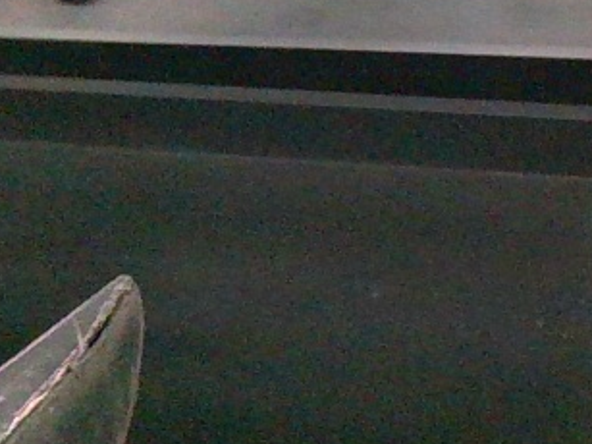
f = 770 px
**In the actual world, point (380,315) is how far from point (349,253)? A rough figure will do.**
Just about 8 centimetres.

**In the actual world, point (504,369) is how far from point (546,230)? A rough figure will do.**
Just about 17 centimetres.

**In the actual world, point (380,350) is how far from point (120,369)? A rough figure will do.**
Just about 53 centimetres.

**Looking at this photo, is point (120,369) or point (380,315) farther from where the picture was taken?**
Point (380,315) is deeper.

**Please tell me the depth of point (357,365) as seen from the camera. A rough figure will do.**
I'd say 60 centimetres.

**In this photo, does point (380,350) lie less than 100 centimetres from the point the shot was taken from?**
Yes

